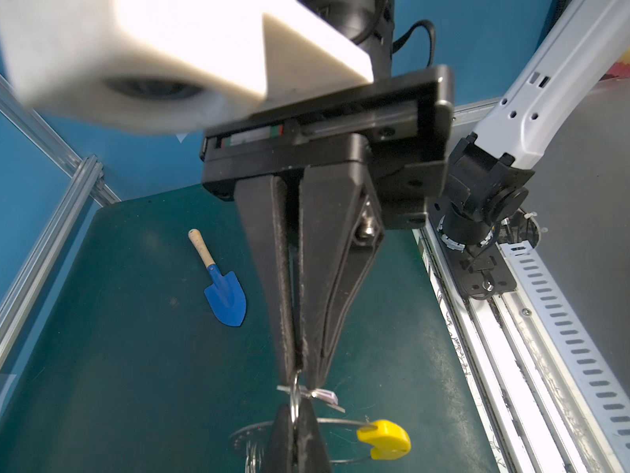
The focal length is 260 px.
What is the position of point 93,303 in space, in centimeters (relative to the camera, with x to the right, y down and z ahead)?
(-43.0, 12.0, 46.5)

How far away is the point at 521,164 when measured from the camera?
30.9 cm

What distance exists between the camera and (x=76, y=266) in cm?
52.8

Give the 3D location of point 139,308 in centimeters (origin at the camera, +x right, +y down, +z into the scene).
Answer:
(-31.9, 12.2, 44.4)

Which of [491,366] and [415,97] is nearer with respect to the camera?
[415,97]

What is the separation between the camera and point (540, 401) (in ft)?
1.018

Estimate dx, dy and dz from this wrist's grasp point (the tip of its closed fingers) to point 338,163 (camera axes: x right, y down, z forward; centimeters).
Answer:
(1.7, -8.3, 1.2)

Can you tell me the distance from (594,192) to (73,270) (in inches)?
37.89

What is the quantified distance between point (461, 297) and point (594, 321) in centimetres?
14.4

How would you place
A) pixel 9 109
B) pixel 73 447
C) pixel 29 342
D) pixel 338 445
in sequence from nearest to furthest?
1. pixel 338 445
2. pixel 73 447
3. pixel 29 342
4. pixel 9 109

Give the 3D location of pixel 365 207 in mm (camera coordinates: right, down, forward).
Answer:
(19, -10, 106)

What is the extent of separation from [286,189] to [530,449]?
376 mm

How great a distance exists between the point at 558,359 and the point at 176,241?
2.035 ft

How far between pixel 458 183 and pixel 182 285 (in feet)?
1.492

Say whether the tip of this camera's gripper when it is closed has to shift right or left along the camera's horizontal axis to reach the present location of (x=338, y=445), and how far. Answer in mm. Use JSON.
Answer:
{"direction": "right", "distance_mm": 37}

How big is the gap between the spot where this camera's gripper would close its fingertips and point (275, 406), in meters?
0.290

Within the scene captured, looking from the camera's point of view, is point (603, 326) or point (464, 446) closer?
point (464, 446)

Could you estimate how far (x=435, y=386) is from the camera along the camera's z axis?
1.082ft

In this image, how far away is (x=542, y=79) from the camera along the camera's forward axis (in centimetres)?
28.6

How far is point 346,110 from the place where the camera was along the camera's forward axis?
10.0 centimetres

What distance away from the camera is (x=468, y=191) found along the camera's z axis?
0.340 meters

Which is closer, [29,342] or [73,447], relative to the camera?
[73,447]

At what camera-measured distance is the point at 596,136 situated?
0.532 metres

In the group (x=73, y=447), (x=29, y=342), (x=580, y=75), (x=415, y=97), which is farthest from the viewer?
(x=29, y=342)

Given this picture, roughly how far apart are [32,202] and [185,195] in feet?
0.946

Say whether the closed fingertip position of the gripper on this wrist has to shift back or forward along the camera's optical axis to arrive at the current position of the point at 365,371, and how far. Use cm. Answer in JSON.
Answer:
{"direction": "forward", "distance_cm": 25.8}

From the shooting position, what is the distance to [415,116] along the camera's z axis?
3.79 inches
